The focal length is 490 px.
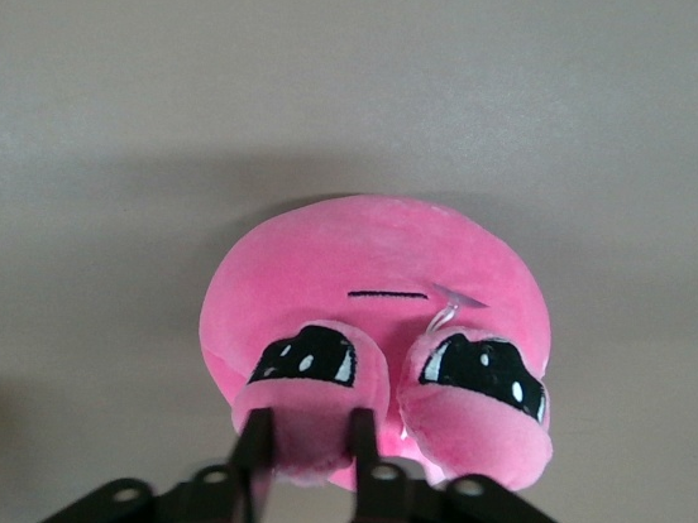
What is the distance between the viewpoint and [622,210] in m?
0.320

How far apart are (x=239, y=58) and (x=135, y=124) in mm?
81

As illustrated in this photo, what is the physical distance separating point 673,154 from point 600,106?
0.057m

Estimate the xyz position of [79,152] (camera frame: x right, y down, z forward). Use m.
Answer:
(-0.181, -0.073, 0.322)

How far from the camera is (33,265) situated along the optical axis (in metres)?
0.342

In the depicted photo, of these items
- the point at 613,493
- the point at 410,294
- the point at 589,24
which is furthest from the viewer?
the point at 613,493

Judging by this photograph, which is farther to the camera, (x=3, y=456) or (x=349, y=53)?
(x=3, y=456)

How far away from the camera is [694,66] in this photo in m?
0.298

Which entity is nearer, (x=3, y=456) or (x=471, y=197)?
(x=471, y=197)

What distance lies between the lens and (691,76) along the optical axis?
30.0cm

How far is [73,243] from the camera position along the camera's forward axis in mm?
337

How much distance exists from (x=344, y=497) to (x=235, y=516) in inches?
11.65

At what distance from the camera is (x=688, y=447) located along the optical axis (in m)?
0.357

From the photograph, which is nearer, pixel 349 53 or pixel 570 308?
pixel 349 53

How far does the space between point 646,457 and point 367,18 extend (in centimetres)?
36.6

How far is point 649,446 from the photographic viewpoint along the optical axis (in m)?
0.358

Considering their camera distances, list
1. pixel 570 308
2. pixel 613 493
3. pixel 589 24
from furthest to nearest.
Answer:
pixel 613 493, pixel 570 308, pixel 589 24

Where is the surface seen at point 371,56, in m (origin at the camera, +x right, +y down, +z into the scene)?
(0.014, -0.128, 0.303)

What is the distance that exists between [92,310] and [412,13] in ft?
0.970

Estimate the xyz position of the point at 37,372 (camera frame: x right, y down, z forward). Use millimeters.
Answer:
(-234, 83, 361)

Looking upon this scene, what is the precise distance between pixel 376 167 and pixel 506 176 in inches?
3.33

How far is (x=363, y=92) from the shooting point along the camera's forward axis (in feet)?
1.011

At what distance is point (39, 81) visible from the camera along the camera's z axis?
31.2cm
